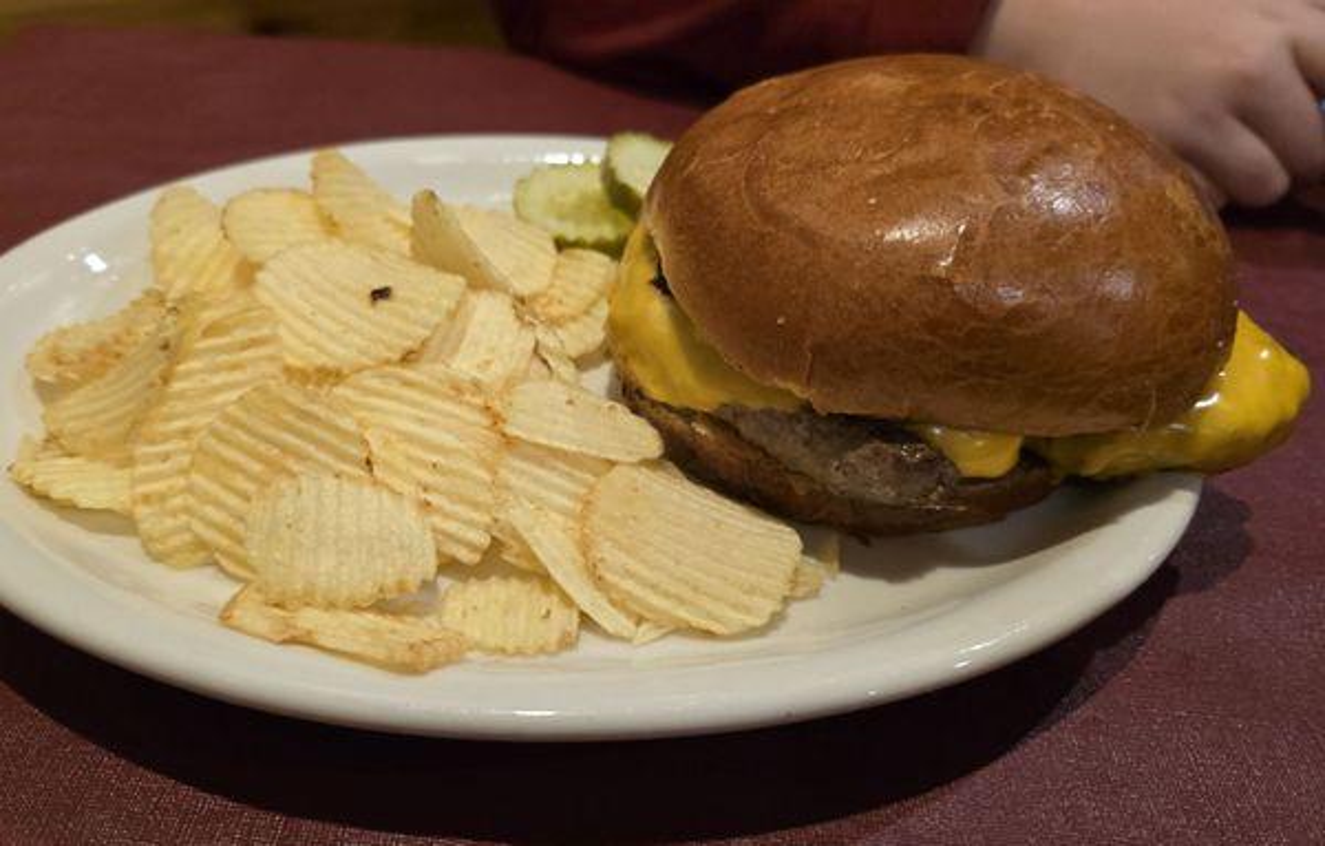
**Question:** dist the crinkle-cut chip at (x=188, y=411) to the glossy brown bun at (x=946, y=250)? (Unit: inches)
**Answer:** 5.7 inches.

**Question:** How far does the camera sit from the bottom bun at (x=831, y=495)? (Unit: inches)
**Answer:** 14.1 inches.

**Question:** Hey, which is nearer the camera, the pickle slice at (x=573, y=208) or the glossy brown bun at (x=946, y=250)?
**Answer:** The glossy brown bun.

**Question:** Could you check if the yellow cheese at (x=979, y=453) is closer to the camera than 6 inches? Answer yes or no.
**Answer:** No.

**Question:** what is distance of the point at (x=312, y=464) to the camera
(Unit: inches)
**Answer:** 13.7 inches.

